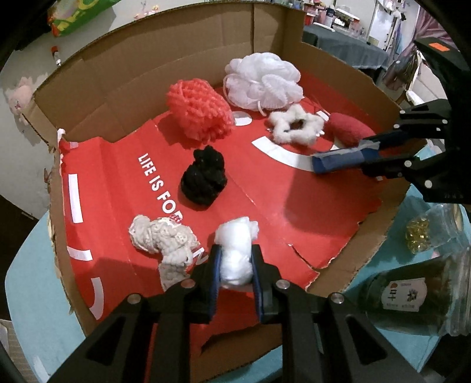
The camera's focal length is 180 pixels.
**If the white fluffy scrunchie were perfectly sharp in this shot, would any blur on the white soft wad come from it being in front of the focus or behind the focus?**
In front of the focus.

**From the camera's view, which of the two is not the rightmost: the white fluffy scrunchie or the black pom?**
The black pom.

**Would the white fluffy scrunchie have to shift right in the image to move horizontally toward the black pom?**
No.

